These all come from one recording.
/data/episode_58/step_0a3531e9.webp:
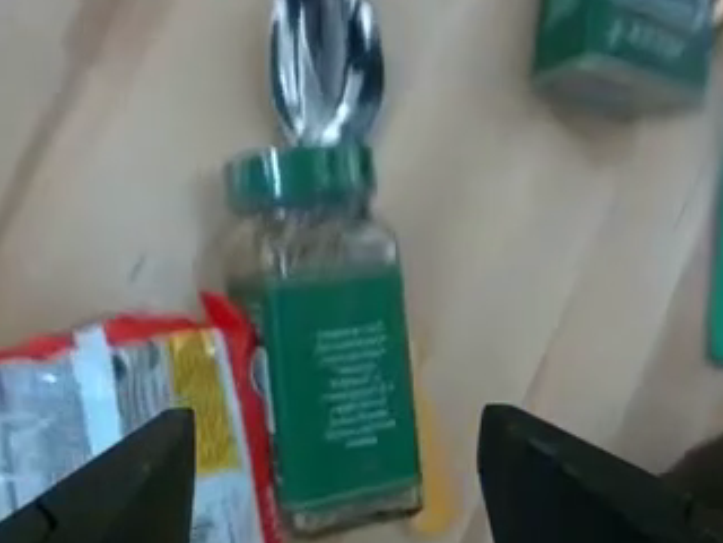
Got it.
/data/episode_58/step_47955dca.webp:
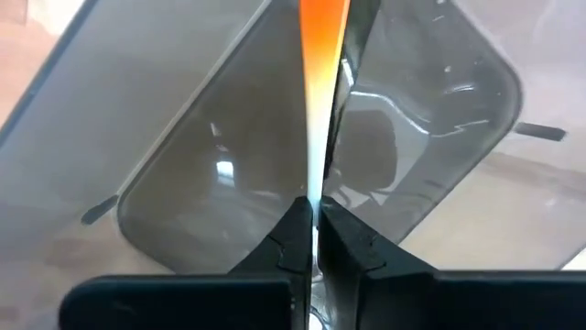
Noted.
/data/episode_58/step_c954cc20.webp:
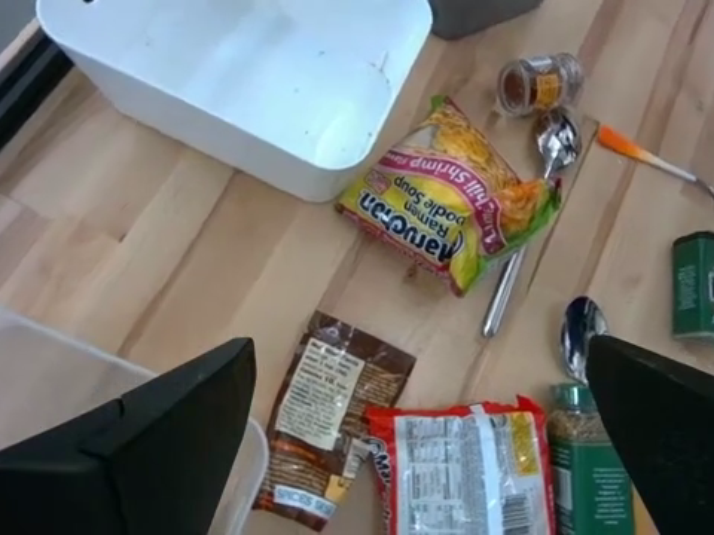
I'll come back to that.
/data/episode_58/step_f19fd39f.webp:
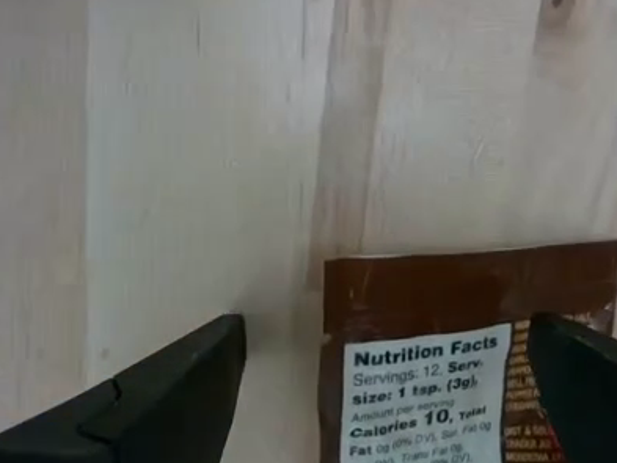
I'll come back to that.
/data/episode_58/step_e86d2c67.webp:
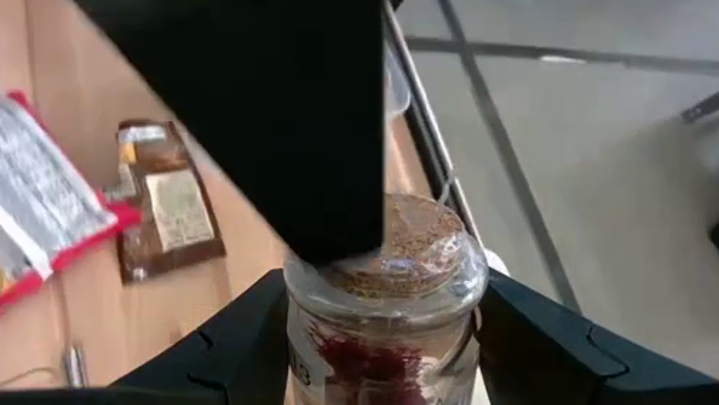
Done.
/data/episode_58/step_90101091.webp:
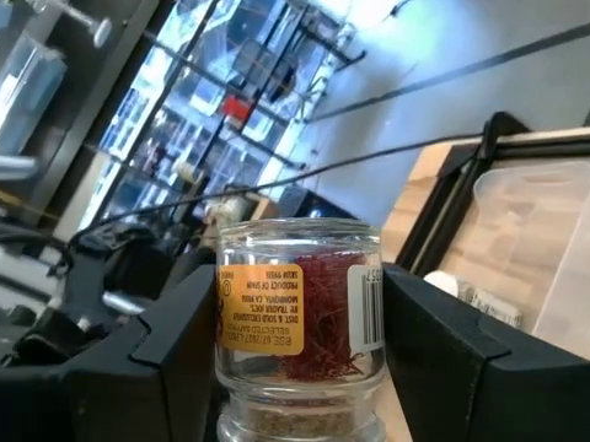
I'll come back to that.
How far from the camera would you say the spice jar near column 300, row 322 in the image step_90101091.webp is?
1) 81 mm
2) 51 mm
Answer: 1
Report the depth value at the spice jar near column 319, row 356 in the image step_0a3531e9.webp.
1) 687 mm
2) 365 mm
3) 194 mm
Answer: 3
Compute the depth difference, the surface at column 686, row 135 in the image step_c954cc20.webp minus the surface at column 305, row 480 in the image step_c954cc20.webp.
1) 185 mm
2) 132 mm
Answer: 2
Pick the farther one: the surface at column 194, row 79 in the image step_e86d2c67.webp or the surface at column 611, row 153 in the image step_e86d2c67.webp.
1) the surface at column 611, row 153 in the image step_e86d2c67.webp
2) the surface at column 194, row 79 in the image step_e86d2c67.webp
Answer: 1
